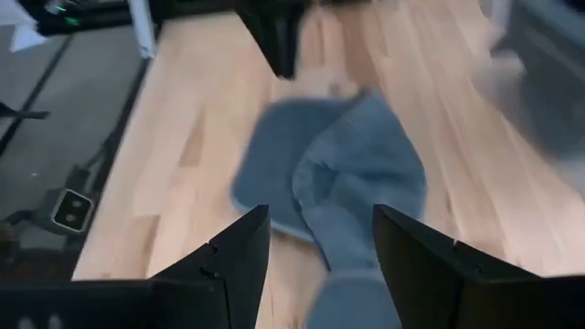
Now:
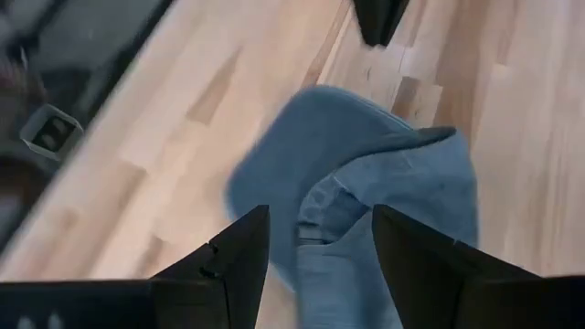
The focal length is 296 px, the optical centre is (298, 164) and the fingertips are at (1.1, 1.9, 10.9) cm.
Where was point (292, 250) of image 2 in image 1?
[296, 216]
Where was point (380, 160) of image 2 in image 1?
[333, 130]
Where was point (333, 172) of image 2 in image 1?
[305, 153]
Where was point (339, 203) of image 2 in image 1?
[318, 176]
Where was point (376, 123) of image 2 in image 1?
[321, 112]
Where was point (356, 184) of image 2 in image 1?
[324, 156]
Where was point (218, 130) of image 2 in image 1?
[207, 166]
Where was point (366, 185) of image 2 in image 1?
[331, 154]
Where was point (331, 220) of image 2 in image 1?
[317, 189]
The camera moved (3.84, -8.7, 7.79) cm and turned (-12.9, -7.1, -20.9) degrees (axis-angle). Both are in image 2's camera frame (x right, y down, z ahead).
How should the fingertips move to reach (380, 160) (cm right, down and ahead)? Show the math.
In image 1: (333, 130)
Lens distortion: small
With the camera's turn undone = (333, 130) rotated by (12.9, 7.1, 20.9) degrees = (396, 82)
Shift in y = 82 - 160 = -78 px
Pixels from centre = 82 - 164 = -82 px
Depth = (focal length * move down - pixels from centre * move ahead) / shift = (296 * (-8.7) - (-82) * 7.79) / (-78) = (-2575.2 - (-638.78)) / (-78) = -1936.42 / (-78) = 24.8 cm
Right of the camera = (x - centre x) * depth / focal length = (380 - 298) * 24.8 / 296 = 6.9 cm
Down from the camera = (y - centre y) * depth / focal length = (160 - 164) * 24.8 / 296 = -0.3 cm
Offset = (right, down, depth) - fingertips = (6.9, -0.3, 24.8) - (1.1, 1.9, 10.9) = (5.8, -2.2, 13.9) cm
Would closing now pinch that exact spot? no
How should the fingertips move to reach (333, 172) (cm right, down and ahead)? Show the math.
In image 1: (305, 153)
Lens distortion: small
With the camera's turn undone = (305, 153) rotated by (12.9, 7.1, 20.9) degrees = (358, 96)
Shift in y = 96 - 172 = -76 px
Pixels from centre = 96 - 164 = -68 px
Depth = (focal length * move down - pixels from centre * move ahead) / shift = (296 * (-8.7) - (-68) * 7.79) / (-76) = (-2575.2 - (-529.72)) / (-76) = -2045.48 / (-76) = 26.9 cm
Right of the camera = (x - centre x) * depth / focal length = (333 - 298) * 26.9 / 296 = 3.2 cm
Down from the camera = (y - centre y) * depth / focal length = (172 - 164) * 26.9 / 296 = 0.7 cm
Offset = (right, down, depth) - fingertips = (3.2, 0.7, 26.9) - (1.1, 1.9, 10.9) = (2.1, -1.2, 16.0) cm
Would closing now pinch that exact spot? no
